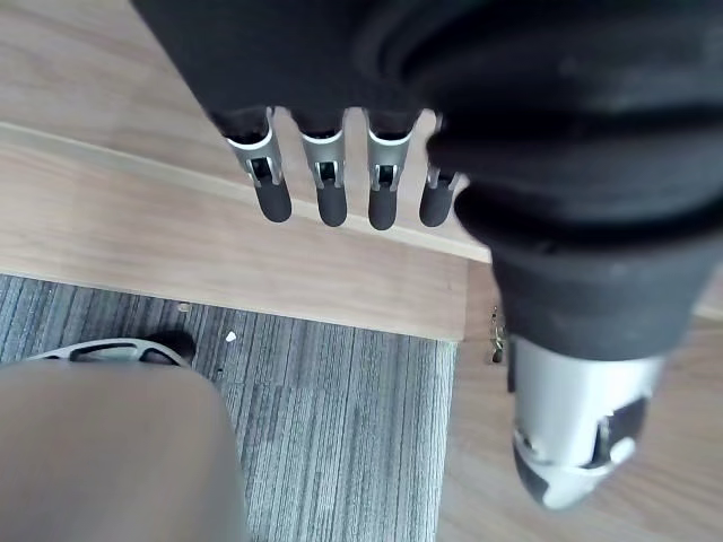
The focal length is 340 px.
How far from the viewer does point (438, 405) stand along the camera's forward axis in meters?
0.684

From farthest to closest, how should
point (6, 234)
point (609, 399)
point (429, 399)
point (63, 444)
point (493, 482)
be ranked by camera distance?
1. point (429, 399)
2. point (493, 482)
3. point (6, 234)
4. point (63, 444)
5. point (609, 399)

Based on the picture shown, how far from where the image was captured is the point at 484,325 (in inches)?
24.05

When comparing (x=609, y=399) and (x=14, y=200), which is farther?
(x=14, y=200)

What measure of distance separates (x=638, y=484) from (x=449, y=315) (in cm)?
35.5

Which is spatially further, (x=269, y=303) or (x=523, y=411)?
(x=269, y=303)

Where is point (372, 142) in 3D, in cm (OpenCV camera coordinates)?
(0.0, -5.2, 13.0)

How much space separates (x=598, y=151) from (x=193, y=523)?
0.163 m

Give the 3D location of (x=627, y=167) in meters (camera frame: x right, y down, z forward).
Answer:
(0.026, -0.011, 0.035)

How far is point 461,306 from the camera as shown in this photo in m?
0.665

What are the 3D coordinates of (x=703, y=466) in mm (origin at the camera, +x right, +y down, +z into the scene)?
(312, 176, 321)

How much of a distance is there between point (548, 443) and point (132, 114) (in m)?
0.183

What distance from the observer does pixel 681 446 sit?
1.110 ft

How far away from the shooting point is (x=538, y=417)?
65mm

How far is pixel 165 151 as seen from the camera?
0.475ft

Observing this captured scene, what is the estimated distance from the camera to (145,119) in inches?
5.66

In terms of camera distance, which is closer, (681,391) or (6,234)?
(681,391)

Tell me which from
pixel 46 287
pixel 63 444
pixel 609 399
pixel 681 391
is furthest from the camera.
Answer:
pixel 46 287

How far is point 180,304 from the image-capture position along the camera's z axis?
54.4 centimetres

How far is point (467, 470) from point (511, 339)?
68.2cm

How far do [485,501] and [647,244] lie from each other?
2.265 ft

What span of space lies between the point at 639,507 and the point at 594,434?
0.455 m

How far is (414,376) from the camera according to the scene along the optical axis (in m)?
0.675
